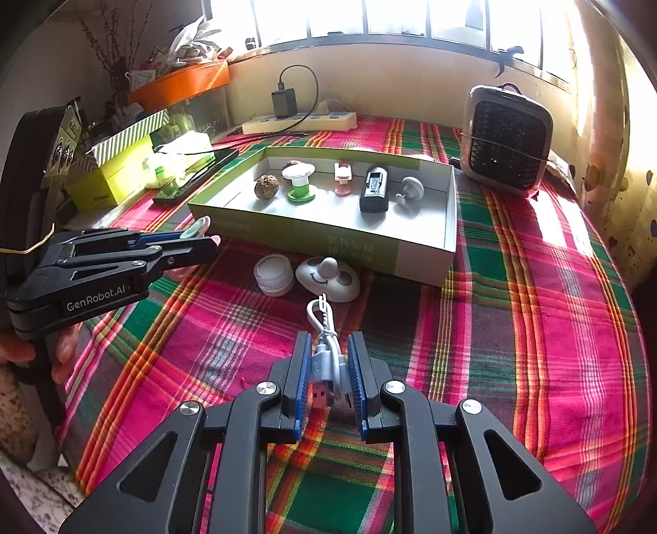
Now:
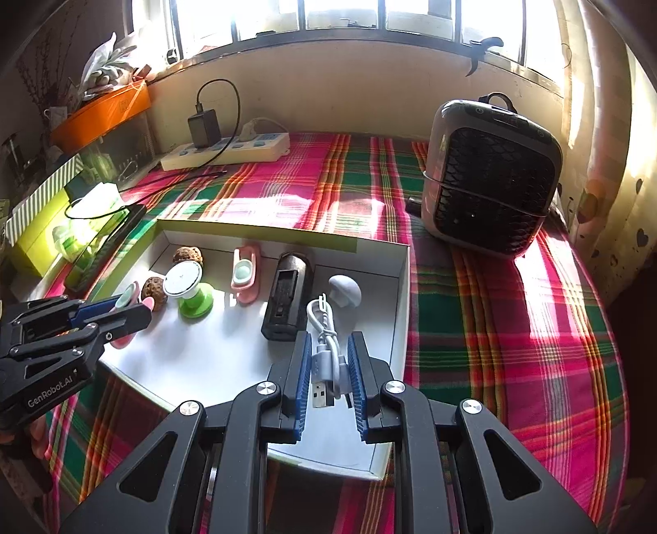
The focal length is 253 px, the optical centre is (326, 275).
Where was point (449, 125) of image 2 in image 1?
[474, 100]
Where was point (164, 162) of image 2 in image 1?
[245, 126]
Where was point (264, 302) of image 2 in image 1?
[356, 195]
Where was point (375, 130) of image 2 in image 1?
[424, 118]
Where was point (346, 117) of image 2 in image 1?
[401, 106]
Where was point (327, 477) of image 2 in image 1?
[409, 289]
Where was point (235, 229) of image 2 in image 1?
[334, 153]
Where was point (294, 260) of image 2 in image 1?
[379, 169]
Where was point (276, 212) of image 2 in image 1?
hidden
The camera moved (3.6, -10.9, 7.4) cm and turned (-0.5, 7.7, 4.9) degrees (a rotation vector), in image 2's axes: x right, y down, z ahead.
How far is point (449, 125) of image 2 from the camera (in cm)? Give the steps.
Same point in image 1: (474, 100)
Lens distortion: too large to triangulate
Estimated depth ≈ 14.8 cm
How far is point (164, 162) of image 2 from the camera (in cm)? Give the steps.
Same point in image 1: (245, 126)
Lens distortion: too large to triangulate
Estimated depth ≈ 38.3 cm
